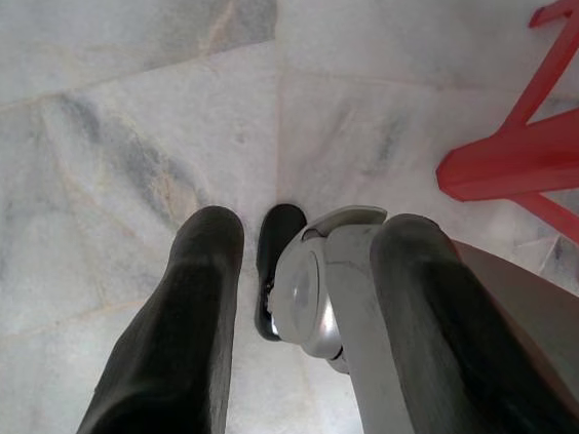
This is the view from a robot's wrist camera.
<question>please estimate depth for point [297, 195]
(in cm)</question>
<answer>About 63.5 cm from the camera.</answer>
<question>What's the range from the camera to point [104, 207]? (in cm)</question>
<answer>Roughly 61.2 cm.</answer>
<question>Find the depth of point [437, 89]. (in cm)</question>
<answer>Approximately 65.5 cm.</answer>
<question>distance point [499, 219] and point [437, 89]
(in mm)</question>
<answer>About 224 mm apart.</answer>
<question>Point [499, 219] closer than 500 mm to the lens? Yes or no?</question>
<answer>no</answer>
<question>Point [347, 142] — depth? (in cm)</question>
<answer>Close to 64.2 cm.</answer>
